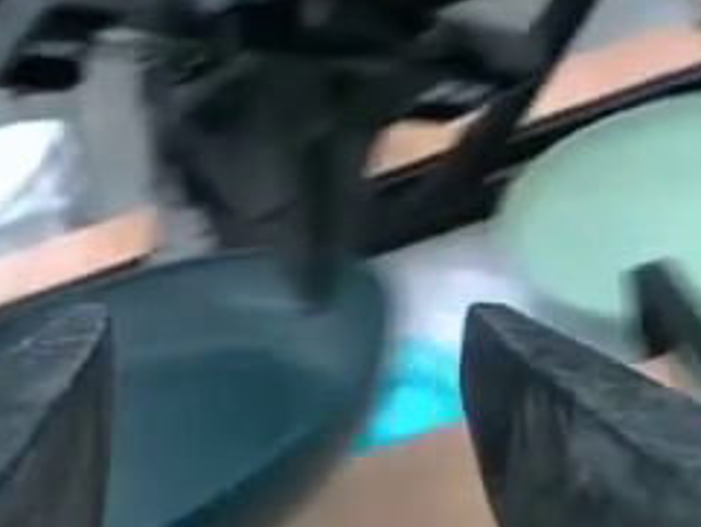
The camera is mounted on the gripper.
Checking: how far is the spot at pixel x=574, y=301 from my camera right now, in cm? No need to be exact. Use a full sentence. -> Along the camera's viewing axis, the spot at pixel x=574, y=301 is 55 cm out.
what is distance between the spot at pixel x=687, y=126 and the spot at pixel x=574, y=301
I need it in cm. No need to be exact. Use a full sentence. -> Measured in 3D, the distance from the spot at pixel x=687, y=126 to the spot at pixel x=574, y=301 is 16 cm.
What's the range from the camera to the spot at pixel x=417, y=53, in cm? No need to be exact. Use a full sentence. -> The z-distance from the camera to the spot at pixel x=417, y=53 is 30 cm.
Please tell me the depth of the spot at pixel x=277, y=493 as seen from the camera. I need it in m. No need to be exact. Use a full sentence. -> From the viewpoint of this photo, the spot at pixel x=277, y=493 is 0.21 m away.
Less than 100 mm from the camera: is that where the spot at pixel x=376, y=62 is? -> no
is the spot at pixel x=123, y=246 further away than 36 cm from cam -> yes
